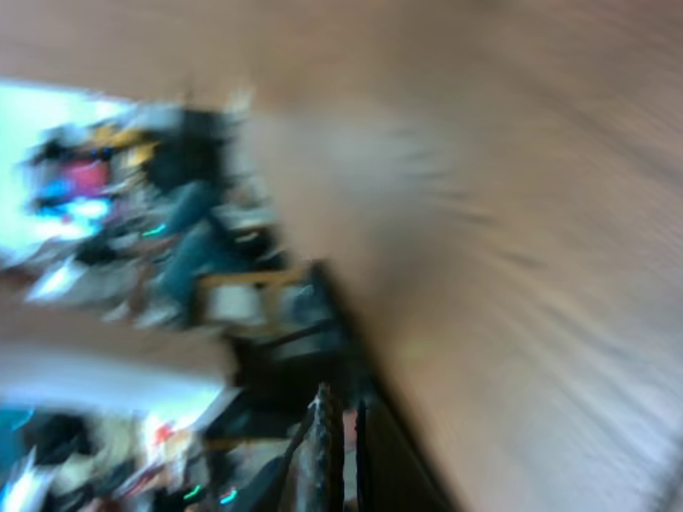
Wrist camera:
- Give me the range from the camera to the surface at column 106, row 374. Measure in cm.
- 30.7 cm.
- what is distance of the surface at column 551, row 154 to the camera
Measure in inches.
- 10.7 in.
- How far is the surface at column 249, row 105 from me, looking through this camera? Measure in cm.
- 74.2 cm.
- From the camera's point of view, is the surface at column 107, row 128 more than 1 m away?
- Yes.
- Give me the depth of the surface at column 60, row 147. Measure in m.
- 3.153 m.
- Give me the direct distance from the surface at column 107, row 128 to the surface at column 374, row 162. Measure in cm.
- 331.2 cm.
